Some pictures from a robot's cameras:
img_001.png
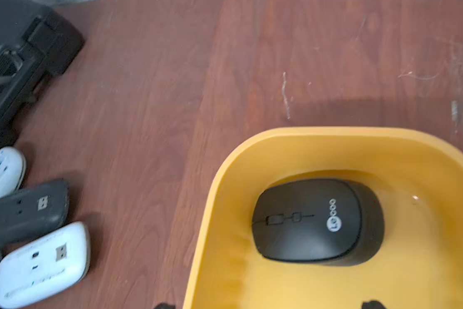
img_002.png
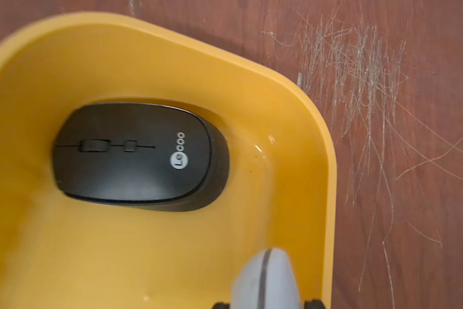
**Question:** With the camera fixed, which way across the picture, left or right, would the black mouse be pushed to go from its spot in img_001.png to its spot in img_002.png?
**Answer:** left

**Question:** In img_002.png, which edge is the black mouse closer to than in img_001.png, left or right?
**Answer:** left

